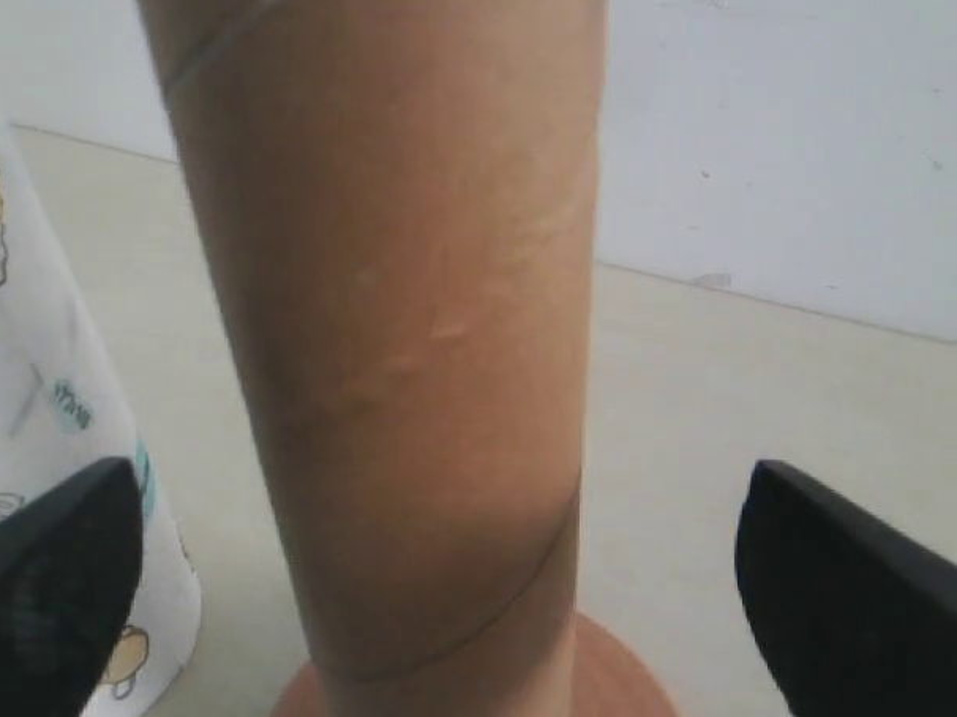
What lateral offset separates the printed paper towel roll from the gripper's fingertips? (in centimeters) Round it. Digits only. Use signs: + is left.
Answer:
10
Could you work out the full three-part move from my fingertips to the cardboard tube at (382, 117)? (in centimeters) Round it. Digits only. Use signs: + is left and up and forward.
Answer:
(1, 6, -2)
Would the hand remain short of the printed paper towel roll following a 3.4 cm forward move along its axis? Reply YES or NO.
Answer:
YES
